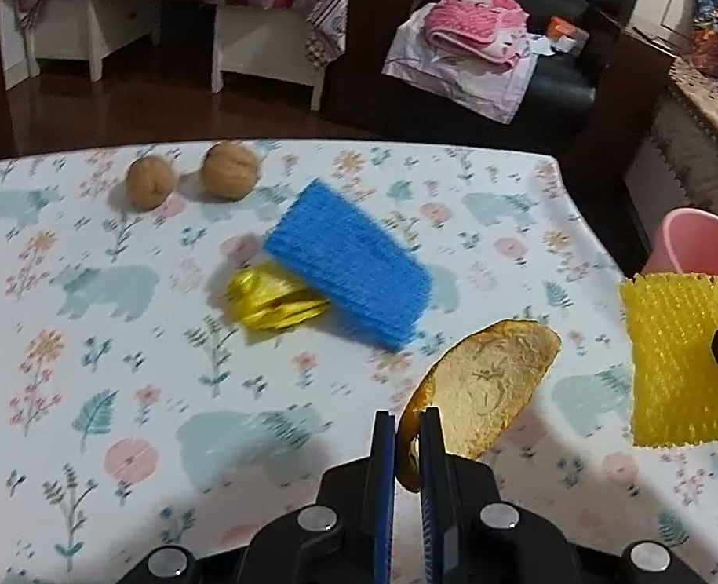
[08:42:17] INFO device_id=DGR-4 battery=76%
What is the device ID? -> DGR-4
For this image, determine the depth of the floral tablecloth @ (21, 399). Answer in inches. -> 7.4 in
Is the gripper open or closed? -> Nearly closed
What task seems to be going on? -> The gripper seems to be picking up a piece of peel from the table.
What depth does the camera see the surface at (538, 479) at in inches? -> 8.1 in
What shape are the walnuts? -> The walnuts are roughly round.
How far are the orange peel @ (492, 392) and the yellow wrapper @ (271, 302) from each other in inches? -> 5.1 in
